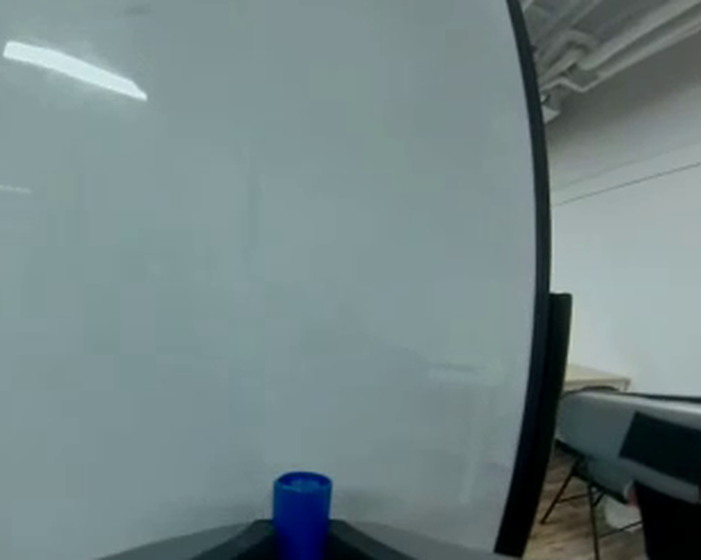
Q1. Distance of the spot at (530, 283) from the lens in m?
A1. 0.237

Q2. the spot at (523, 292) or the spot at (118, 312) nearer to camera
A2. spot at (118, 312)

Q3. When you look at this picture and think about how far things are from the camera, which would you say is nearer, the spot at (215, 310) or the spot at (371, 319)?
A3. spot at (215, 310)

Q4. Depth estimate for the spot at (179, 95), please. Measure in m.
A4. 0.122

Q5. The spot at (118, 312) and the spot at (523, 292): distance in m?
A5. 0.239

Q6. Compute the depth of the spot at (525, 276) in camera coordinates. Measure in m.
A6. 0.233

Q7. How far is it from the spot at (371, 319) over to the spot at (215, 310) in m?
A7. 0.067

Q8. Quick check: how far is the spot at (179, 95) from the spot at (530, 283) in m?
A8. 0.236

